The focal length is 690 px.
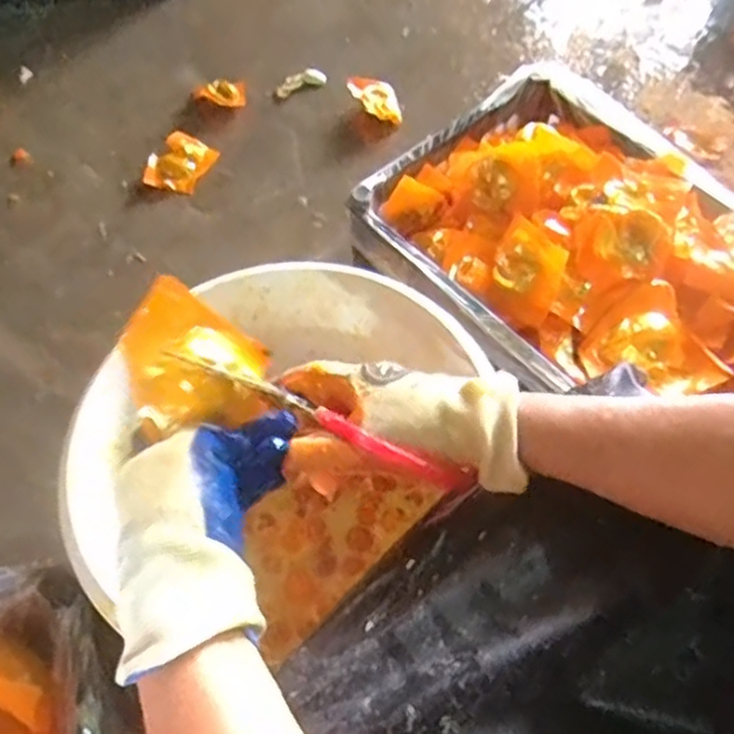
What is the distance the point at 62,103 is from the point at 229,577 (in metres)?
1.143

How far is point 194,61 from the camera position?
126.0 cm

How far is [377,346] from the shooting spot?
623 millimetres

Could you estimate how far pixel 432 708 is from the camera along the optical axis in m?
0.305

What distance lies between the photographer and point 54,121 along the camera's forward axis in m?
1.179

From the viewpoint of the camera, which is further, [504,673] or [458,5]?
[458,5]

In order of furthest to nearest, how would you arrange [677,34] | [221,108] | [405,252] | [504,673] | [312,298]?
[677,34], [221,108], [405,252], [312,298], [504,673]

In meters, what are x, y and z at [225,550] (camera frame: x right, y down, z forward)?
(-0.065, 0.084, 0.318)

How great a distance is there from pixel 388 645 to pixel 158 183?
0.922m

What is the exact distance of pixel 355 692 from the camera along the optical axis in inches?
12.58

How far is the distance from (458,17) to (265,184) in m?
0.495

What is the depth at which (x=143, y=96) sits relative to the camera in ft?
4.004

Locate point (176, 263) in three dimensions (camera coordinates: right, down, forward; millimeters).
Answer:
(-278, -152, 1012)

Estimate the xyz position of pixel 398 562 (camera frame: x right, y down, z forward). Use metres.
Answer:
(0.017, 0.104, 0.368)

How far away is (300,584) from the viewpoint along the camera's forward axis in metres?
0.644

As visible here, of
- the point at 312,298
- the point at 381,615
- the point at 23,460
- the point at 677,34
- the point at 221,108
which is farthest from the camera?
the point at 677,34

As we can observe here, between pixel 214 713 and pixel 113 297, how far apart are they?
812 mm

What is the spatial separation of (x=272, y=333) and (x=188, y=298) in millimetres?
248

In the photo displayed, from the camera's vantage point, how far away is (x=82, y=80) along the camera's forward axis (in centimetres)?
123.6

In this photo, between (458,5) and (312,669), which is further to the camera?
(458,5)

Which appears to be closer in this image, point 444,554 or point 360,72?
point 444,554

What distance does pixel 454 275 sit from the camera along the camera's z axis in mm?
709

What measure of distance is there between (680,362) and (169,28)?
112.0 centimetres
